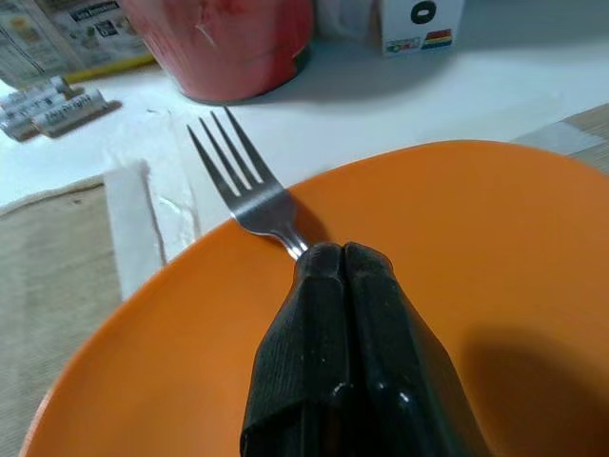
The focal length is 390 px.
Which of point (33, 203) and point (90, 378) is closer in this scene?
point (90, 378)

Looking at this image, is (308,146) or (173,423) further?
(308,146)

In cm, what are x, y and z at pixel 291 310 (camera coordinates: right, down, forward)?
(-0.3, 1.5, 7.3)

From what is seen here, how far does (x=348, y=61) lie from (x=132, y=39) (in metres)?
0.15

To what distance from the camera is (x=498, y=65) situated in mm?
221

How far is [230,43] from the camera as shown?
20.8cm

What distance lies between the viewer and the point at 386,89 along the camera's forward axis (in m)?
0.23

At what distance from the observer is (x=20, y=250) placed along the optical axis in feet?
0.65

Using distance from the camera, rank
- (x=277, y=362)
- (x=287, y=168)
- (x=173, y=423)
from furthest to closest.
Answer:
(x=287, y=168)
(x=173, y=423)
(x=277, y=362)

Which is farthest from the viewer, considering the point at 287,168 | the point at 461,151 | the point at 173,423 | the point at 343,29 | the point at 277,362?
the point at 343,29

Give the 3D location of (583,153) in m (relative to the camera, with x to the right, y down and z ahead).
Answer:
(0.125, -0.034, 0.174)

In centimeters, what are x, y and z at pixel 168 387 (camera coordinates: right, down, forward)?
(-4.7, 5.4, 13.2)

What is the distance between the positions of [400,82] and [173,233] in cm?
15.3

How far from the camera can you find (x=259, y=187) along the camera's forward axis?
0.18 m

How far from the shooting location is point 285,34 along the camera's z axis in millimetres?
218

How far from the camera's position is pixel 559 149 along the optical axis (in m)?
0.18

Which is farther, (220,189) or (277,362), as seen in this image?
(220,189)

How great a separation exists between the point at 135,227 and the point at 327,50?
165 millimetres

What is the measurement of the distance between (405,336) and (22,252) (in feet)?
0.69

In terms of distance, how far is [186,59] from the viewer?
8.58 inches

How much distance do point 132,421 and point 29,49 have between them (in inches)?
10.53

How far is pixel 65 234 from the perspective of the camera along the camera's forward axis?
199 millimetres

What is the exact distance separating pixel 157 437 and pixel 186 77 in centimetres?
19.3
